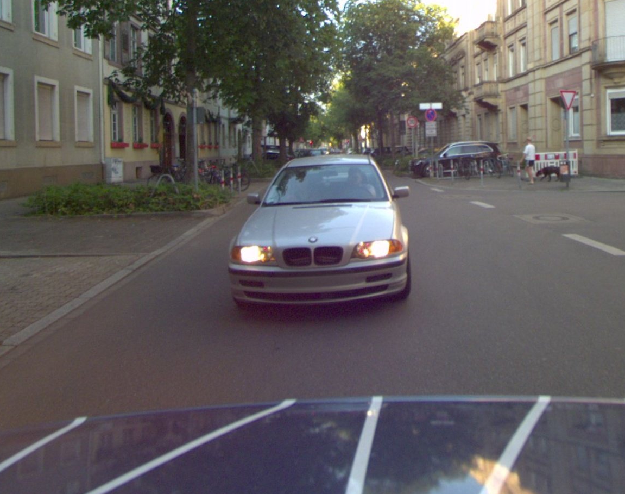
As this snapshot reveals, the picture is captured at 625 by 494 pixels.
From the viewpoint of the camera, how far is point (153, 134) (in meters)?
27.9

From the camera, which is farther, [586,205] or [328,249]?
[586,205]

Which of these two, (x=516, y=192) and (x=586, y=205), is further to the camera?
(x=516, y=192)

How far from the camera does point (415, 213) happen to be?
1147 centimetres

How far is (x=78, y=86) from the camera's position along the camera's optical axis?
19.1 meters

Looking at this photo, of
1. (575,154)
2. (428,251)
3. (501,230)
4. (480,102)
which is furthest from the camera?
(480,102)

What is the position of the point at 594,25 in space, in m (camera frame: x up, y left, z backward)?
(8.41, -10.97, -16.68)

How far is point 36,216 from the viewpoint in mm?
12288

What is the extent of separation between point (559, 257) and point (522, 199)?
7547 millimetres

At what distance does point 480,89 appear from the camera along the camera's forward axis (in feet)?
92.0

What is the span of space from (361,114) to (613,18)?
37.3 metres

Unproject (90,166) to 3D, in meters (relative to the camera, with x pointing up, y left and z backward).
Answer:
(3.27, 8.46, -20.40)

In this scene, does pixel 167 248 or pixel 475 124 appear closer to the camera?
pixel 167 248

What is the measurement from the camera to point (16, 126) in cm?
1571

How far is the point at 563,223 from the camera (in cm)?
955

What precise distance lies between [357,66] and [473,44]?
28.2ft

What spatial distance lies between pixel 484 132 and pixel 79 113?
23526mm

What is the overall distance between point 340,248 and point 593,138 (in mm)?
17501

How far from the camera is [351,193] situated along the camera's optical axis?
6391mm

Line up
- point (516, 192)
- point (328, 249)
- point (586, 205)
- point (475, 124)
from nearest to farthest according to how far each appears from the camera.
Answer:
point (328, 249), point (586, 205), point (516, 192), point (475, 124)

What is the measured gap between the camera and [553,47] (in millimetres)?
20557

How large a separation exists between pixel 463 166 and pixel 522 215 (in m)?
10.4

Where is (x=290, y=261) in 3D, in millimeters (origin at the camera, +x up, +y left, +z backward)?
(-102, 144, -4376)
